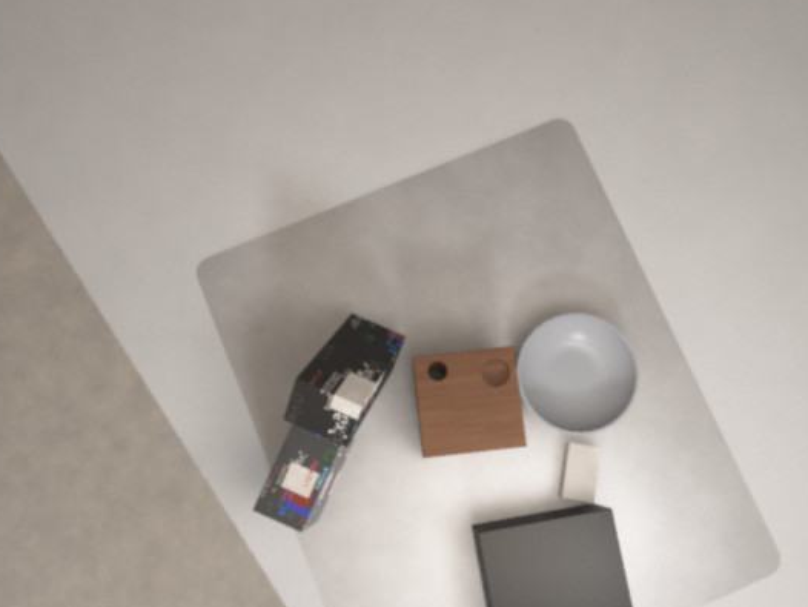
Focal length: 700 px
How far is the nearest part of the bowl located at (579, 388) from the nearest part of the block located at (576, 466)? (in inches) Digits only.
0.4
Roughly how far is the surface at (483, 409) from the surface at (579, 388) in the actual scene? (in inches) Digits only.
5.3
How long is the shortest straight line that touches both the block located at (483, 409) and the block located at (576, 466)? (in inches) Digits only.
2.0
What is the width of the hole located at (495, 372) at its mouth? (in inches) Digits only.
1.0
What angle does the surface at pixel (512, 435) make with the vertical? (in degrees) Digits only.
90
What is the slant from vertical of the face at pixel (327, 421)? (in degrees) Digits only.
54
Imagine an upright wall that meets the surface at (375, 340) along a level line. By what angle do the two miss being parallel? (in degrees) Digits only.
36
